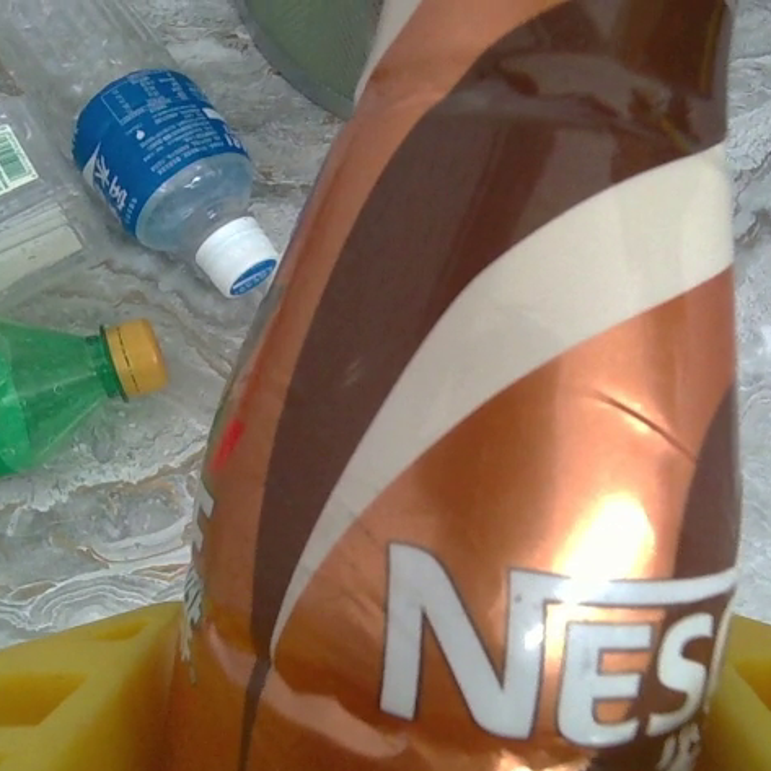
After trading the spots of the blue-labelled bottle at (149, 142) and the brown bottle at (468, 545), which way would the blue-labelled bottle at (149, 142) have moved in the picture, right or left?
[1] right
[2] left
1

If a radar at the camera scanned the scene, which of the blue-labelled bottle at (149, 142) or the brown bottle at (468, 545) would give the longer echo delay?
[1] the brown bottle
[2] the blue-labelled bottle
2

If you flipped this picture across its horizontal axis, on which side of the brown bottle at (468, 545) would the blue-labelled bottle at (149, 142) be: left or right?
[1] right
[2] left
2

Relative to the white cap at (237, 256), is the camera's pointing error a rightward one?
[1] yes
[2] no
1

